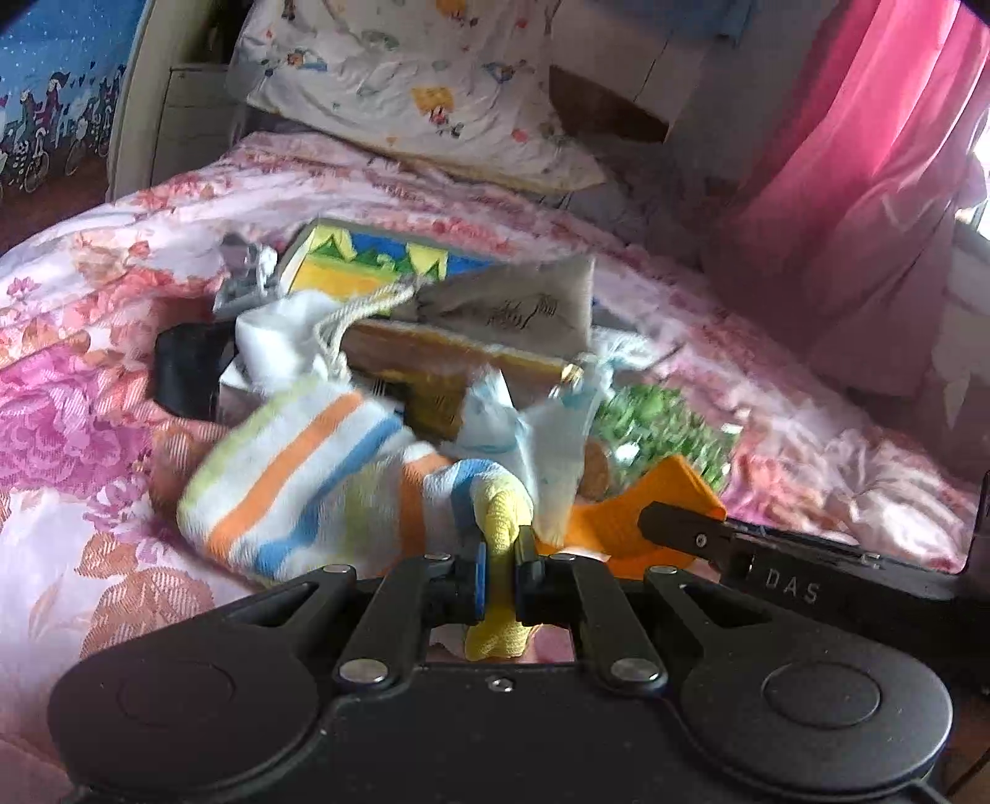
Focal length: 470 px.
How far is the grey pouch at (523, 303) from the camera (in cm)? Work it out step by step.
Actual size ~ 12.2 cm
Opposite edges: (413, 299), (590, 307)
Size in pixels = sqrt((590 - 413)**2 + (307 - 299)**2) = 177 px
Depth = focal length * actual size / size in pixels = 470 * 12.2 / 177 = 32.4 cm
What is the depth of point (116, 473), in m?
0.175
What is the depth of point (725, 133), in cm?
144.1
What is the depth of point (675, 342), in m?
0.693
